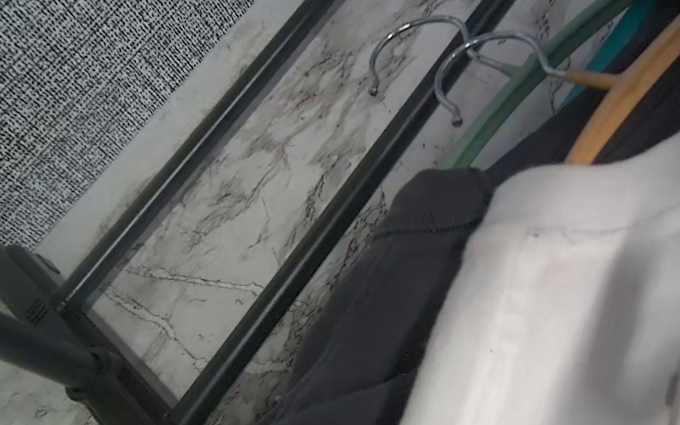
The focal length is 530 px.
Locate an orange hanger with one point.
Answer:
[671, 29]

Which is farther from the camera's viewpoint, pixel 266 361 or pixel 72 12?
pixel 72 12

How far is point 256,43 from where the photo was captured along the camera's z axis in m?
0.52

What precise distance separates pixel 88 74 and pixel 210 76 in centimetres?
11.2

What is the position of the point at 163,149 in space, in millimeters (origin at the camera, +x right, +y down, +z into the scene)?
(-150, -47, 489)

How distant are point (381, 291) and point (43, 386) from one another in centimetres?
33.0

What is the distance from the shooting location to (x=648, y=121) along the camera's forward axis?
16.9 centimetres

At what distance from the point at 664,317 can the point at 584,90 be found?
0.10m

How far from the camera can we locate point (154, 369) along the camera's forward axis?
14.05 inches

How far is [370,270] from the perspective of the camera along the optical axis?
0.584 ft

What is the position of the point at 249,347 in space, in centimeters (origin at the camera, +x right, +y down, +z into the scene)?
(-5.2, 7.6, 31.0)

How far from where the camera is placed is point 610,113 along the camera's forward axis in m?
0.17

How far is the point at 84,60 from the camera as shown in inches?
20.76

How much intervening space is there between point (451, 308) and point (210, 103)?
1.330ft

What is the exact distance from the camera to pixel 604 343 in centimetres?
12.8

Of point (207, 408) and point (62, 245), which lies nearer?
point (207, 408)

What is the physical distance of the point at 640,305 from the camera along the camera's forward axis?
129mm

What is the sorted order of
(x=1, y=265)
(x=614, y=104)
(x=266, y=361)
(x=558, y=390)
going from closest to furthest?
(x=558, y=390)
(x=614, y=104)
(x=266, y=361)
(x=1, y=265)
